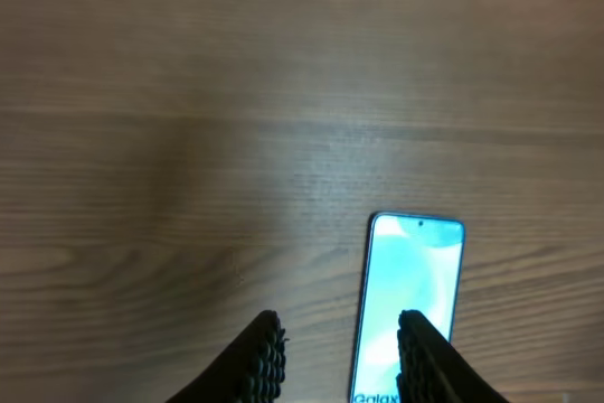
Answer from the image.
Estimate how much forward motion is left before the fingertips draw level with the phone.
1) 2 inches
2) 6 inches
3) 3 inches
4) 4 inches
2
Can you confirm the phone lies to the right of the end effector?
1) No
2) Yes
2
